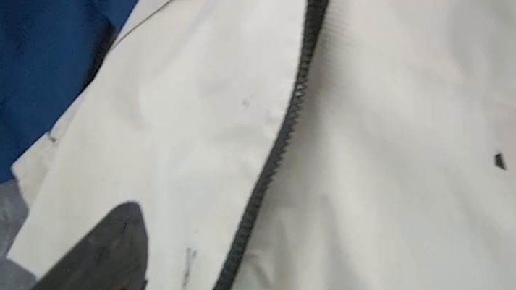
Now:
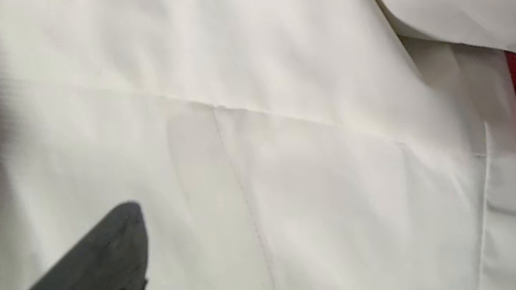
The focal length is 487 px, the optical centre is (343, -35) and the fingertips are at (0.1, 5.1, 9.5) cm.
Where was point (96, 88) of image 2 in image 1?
[426, 69]
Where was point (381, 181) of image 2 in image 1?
out of view
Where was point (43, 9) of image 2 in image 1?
out of view
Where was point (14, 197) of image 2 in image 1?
[321, 140]
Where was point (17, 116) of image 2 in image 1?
[338, 69]
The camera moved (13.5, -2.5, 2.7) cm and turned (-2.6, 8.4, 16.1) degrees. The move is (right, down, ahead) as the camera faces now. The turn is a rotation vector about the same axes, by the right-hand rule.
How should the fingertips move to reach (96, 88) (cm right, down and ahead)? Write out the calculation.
In image 1: (426, 69)
Lens distortion: small
With the camera's turn undone = (426, 69) rotated by (2.6, -8.4, -16.1) degrees = (376, 28)
Shift in x = 376 - 96 = 280 px
Pixels from centre = 376 - 343 = 33 px
Depth = (focal length · move right - pixels from centre · move ahead) / shift = (487 · 13.5 - 33 · 2.7) / 280 = (6574.5 - 89.1) / 280 = 6485.4 / 280 = 23.2 cm
Right of the camera ≈ -11.8 cm
Down from the camera ≈ 5.5 cm
From the fingertips = (right, down, depth) - fingertips = (-11.8, 5.5, 23.2) - (0.1, 5.1, 9.5) = (-11.9, 0.4, 13.7) cm
Between the fingers? no
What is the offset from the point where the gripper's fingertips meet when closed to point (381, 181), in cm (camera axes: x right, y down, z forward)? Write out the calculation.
In image 1: out of view, so can't triangulate
Estimated depth ≈ 18.1 cm
Right of the camera ≈ 1.4 cm
Down from the camera ≈ 7.5 cm
From the fingertips = (right, down, depth) - fingertips = (1.4, 7.5, 18.1) - (0.1, 5.1, 9.5) = (1.3, 2.4, 8.6) cm
Between the fingers? no
